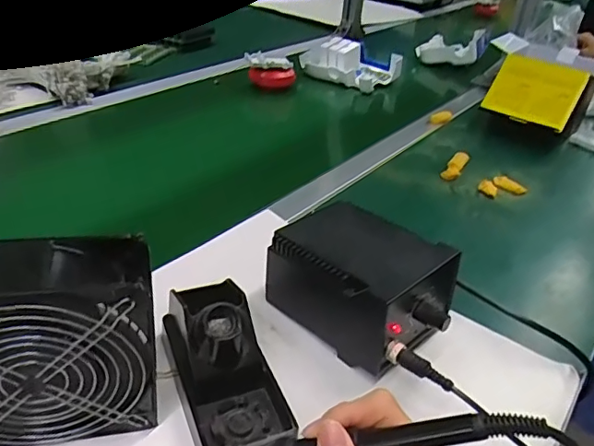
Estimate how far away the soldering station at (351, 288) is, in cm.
50.6
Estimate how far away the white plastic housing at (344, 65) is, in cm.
113.8
